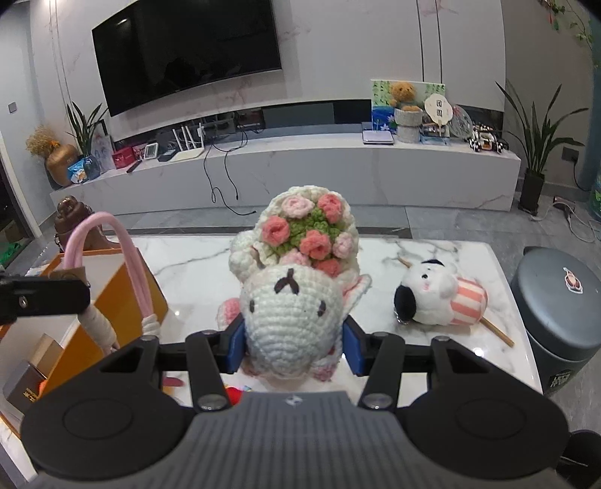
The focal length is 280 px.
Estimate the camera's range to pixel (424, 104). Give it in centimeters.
That's 112.5 cm.

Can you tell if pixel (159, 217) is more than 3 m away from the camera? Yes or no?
no

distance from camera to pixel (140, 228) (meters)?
It's roughly 1.552 m from the lens.

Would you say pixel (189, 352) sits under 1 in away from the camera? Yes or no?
no

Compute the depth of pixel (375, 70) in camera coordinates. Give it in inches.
45.2 in, roughly.

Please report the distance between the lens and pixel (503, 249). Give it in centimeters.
Pixel (503, 249) sits about 95.3 cm away.

